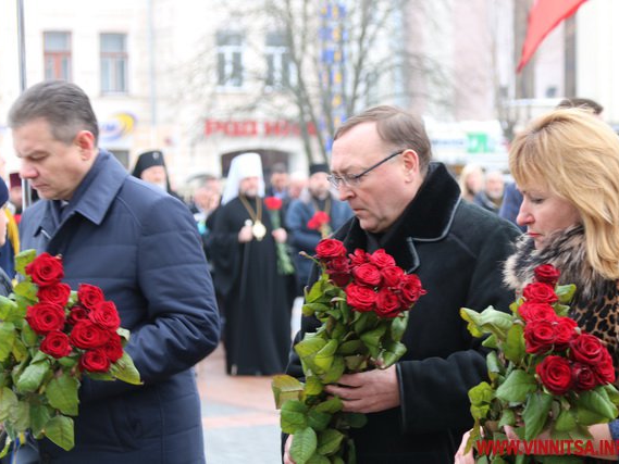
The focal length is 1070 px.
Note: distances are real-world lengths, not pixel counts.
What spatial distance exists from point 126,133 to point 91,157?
1193 inches

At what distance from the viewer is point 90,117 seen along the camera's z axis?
3774 millimetres

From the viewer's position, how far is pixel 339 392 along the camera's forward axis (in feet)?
9.96

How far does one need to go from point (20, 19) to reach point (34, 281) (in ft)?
11.5

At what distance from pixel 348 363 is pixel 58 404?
843mm

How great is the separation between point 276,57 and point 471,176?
2120 cm

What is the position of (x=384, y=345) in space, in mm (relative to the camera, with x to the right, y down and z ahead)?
(209, 315, 2969)

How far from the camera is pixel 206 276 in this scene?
372 centimetres

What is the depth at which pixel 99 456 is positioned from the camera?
11.6ft

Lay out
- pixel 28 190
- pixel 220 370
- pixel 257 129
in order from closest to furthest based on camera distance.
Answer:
pixel 28 190
pixel 220 370
pixel 257 129

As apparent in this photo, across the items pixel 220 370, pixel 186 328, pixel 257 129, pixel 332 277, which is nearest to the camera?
pixel 332 277

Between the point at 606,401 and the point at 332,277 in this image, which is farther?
the point at 332,277

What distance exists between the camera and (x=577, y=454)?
8.58 ft

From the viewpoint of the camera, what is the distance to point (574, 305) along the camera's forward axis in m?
2.80

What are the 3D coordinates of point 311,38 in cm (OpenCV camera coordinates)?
(6, -545, 2997)

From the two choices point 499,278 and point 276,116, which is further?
point 276,116

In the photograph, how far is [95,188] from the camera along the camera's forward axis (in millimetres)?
3708

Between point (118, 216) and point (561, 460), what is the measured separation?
1.78 meters

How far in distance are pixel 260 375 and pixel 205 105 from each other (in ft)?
69.9

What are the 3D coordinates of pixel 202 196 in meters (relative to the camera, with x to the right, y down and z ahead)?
(-1.71, -0.58, 17.08)

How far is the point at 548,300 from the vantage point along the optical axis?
2.56 meters

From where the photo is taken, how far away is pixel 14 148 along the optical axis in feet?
12.2

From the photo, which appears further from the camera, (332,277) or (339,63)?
(339,63)
